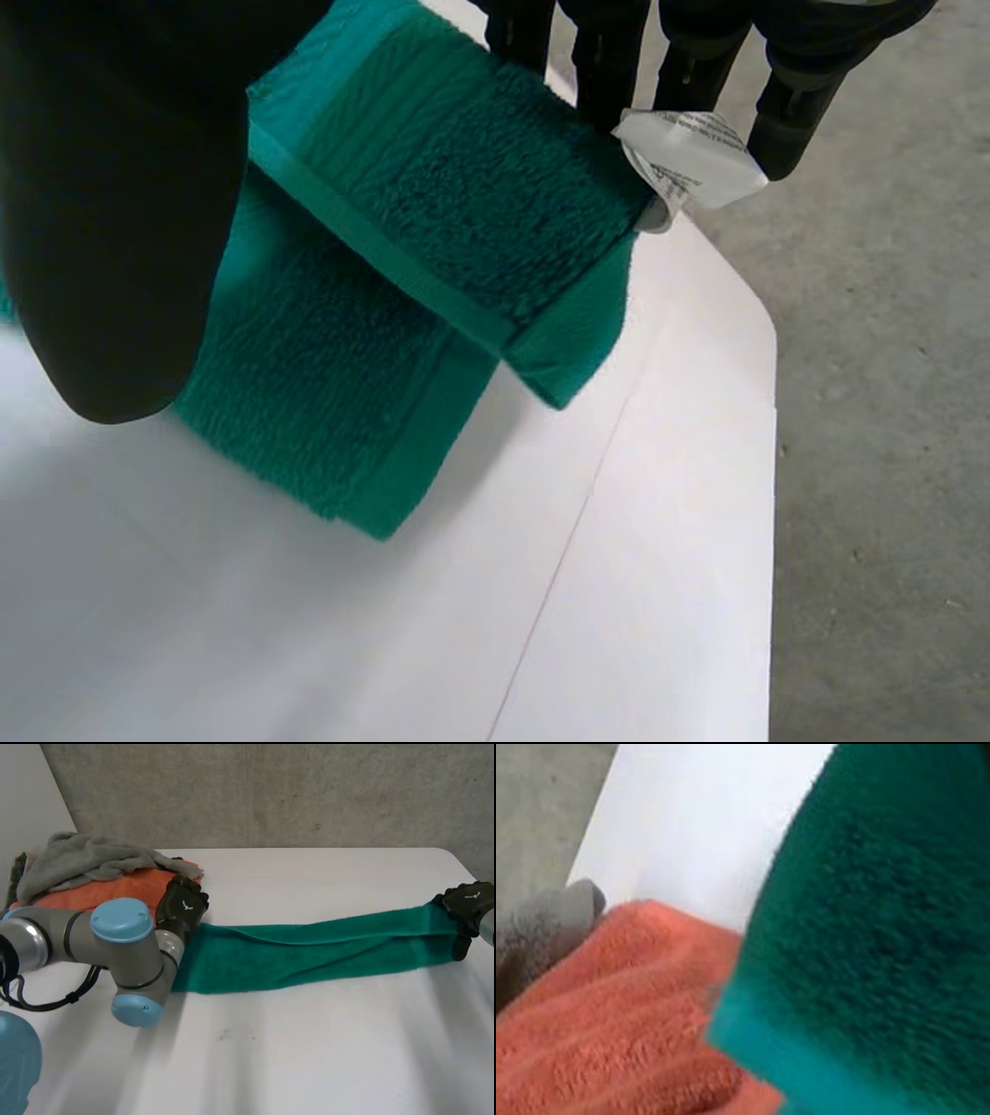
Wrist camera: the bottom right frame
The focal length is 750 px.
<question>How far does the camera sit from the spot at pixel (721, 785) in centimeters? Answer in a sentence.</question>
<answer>The spot at pixel (721, 785) sits about 36.0 centimetres away.</answer>
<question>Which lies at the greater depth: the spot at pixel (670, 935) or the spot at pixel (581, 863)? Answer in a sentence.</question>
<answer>The spot at pixel (581, 863) lies farther out.</answer>
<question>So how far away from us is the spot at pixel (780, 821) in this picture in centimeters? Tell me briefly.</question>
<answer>Looks like 29.5 centimetres.</answer>
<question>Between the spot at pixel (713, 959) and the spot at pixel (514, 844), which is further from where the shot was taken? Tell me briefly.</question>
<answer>the spot at pixel (514, 844)</answer>
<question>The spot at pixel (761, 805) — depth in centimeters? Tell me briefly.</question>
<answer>31.3 centimetres or so.</answer>
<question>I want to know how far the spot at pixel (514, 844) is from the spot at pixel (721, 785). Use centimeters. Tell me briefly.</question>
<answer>Straight line: 25.1 centimetres.</answer>
